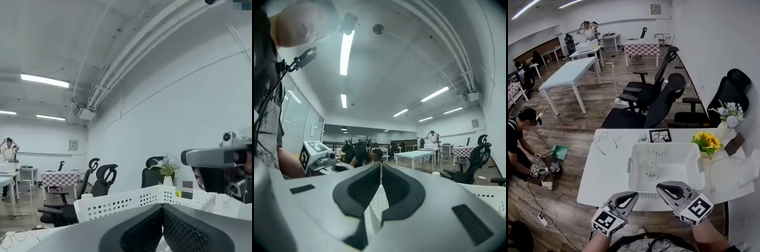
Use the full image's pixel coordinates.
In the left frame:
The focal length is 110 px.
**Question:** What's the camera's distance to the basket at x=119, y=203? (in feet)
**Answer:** around 1.0 feet

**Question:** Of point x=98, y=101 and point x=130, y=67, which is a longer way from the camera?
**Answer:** point x=98, y=101

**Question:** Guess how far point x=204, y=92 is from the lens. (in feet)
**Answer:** around 3.4 feet

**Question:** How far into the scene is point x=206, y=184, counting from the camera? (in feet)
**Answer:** around 0.5 feet

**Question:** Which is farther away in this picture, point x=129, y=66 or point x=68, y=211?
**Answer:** point x=129, y=66

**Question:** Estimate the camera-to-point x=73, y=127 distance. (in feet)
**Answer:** around 19.9 feet

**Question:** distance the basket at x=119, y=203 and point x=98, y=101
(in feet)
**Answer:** around 10.9 feet

